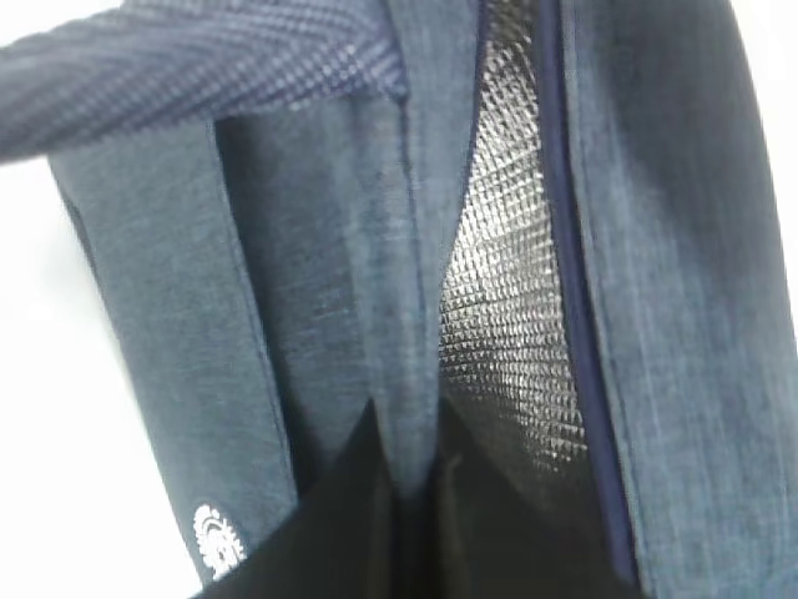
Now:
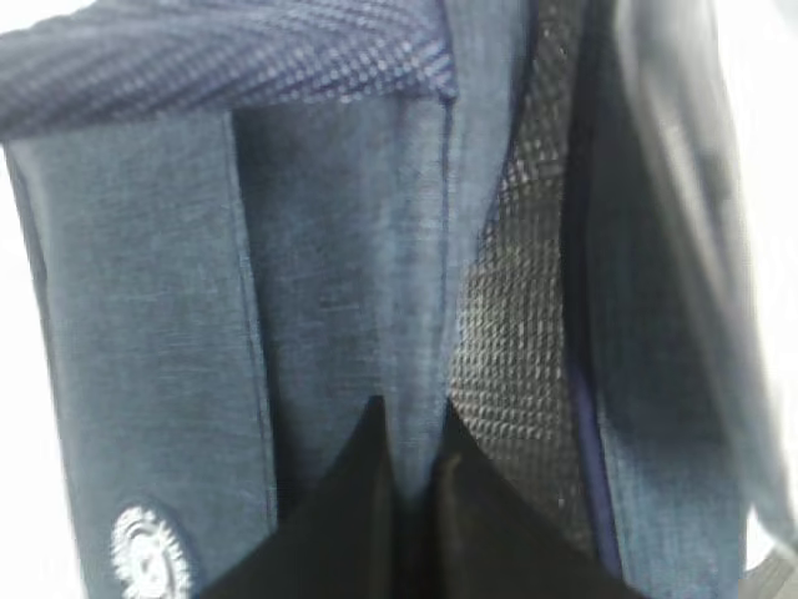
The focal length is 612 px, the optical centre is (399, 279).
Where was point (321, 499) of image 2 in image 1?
on the gripper
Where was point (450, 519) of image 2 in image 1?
on the gripper
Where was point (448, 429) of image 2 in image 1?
on the gripper
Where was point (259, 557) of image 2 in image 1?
on the gripper
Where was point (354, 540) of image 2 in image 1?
on the gripper
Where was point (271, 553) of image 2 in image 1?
on the gripper
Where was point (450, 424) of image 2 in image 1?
on the gripper
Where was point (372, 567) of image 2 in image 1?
on the gripper
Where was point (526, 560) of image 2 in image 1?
on the gripper
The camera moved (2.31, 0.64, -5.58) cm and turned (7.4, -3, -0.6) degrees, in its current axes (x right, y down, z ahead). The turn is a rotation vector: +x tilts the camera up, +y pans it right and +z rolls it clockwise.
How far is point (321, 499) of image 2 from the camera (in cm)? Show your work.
Match in image 1: it moves with the camera, so can't triangulate
Depth by eye ≈ 8.2 cm
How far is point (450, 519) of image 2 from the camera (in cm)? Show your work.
Match in image 1: it moves with the camera, so can't triangulate
Depth by eye ≈ 7.8 cm
